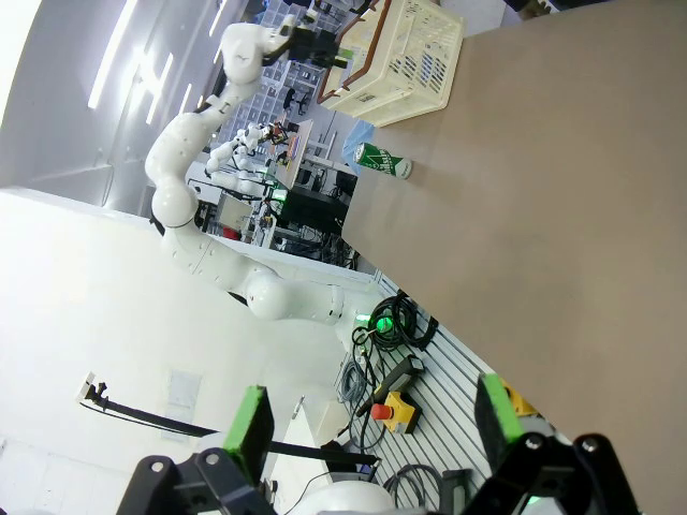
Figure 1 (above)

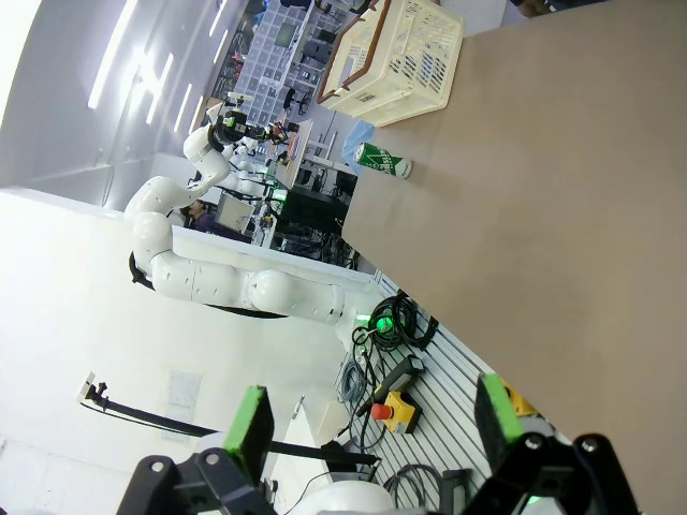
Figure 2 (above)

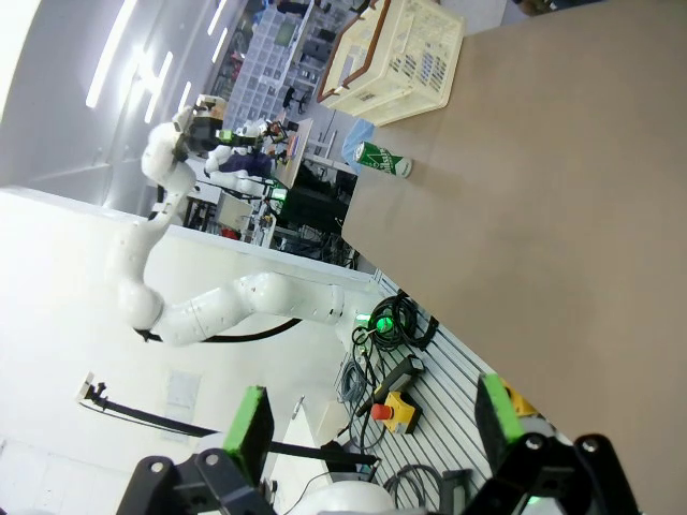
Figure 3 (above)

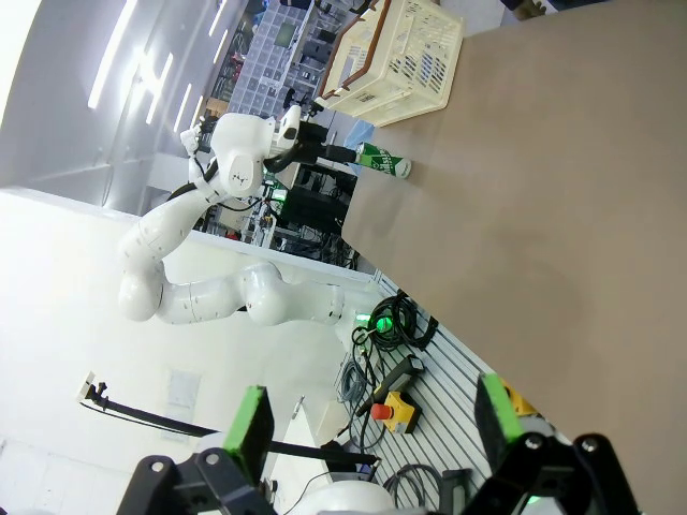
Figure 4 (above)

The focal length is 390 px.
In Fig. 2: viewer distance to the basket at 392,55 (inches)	28.9
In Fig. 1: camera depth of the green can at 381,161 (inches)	39.2
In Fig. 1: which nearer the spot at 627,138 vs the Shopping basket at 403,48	spot at 627,138
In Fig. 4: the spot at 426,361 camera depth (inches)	33.3
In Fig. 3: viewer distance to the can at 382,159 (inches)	37.9
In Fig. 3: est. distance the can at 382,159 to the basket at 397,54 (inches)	11.3
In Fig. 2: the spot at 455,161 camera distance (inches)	30.8
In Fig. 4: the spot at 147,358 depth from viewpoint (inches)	51.6
